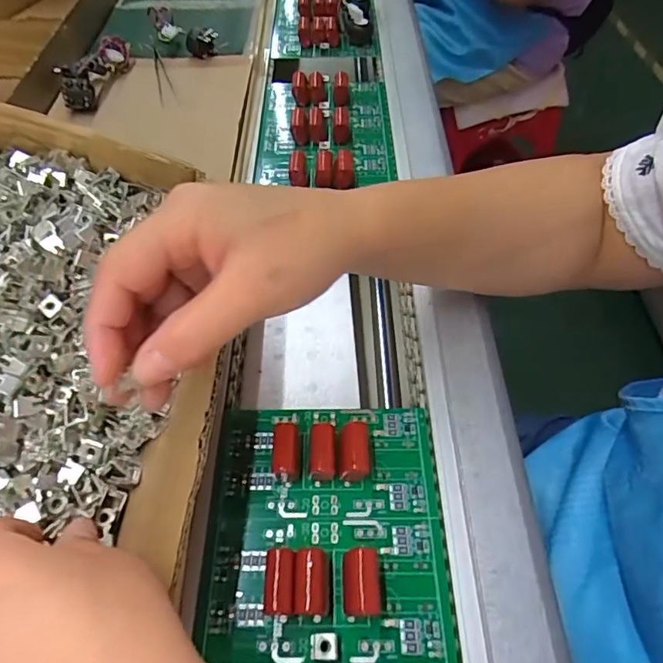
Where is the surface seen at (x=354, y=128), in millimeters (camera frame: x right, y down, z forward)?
(23, -199, 466)

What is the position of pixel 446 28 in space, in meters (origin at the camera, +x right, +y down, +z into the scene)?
(0.209, -0.550, 0.849)

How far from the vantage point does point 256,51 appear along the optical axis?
0.53 metres

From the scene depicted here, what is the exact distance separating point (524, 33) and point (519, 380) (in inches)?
25.30

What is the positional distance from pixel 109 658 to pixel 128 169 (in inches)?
10.80

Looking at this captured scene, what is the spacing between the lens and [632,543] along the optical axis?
0.30 metres

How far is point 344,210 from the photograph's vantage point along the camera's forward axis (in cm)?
21.4

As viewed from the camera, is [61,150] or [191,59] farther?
[191,59]

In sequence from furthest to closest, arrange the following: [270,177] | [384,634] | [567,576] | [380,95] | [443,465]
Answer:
[380,95], [270,177], [567,576], [443,465], [384,634]

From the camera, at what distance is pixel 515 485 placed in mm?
279

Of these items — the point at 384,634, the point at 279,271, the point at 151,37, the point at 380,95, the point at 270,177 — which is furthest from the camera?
the point at 151,37

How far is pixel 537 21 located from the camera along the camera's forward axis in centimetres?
79.9

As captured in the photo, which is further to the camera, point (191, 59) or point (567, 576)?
point (191, 59)

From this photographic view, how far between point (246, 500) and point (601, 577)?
24.1 centimetres

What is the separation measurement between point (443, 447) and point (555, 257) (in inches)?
5.42

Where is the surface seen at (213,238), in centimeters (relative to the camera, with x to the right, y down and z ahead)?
(-4.6, -3.7, 19.1)

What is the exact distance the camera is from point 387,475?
0.30 meters

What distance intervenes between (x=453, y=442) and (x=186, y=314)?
0.578ft

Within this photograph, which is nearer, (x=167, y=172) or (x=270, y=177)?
(x=167, y=172)

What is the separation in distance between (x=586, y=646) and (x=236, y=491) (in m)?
0.24

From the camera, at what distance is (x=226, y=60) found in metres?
0.51

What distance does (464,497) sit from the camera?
0.918ft

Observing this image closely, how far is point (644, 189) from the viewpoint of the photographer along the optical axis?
0.28 m
